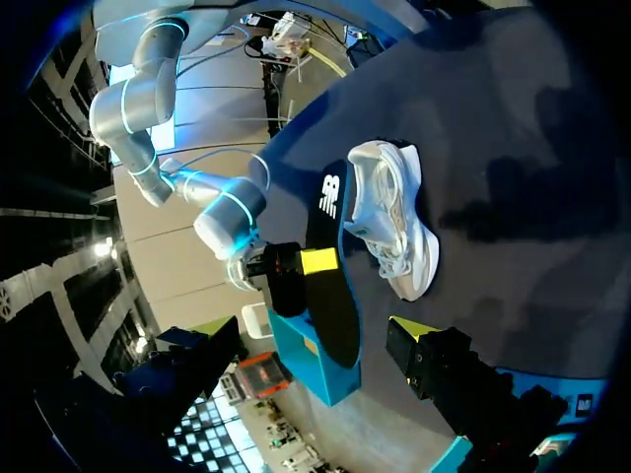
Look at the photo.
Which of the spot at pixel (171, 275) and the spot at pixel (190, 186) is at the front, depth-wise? The spot at pixel (190, 186).
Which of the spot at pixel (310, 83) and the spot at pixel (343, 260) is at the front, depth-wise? The spot at pixel (343, 260).
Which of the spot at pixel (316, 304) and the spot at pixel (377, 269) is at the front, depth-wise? The spot at pixel (316, 304).
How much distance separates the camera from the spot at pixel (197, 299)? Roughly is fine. About 214 cm.
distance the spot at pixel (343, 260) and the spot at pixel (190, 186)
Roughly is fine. About 47 cm.
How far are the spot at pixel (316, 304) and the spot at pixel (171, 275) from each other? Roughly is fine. About 231 cm.
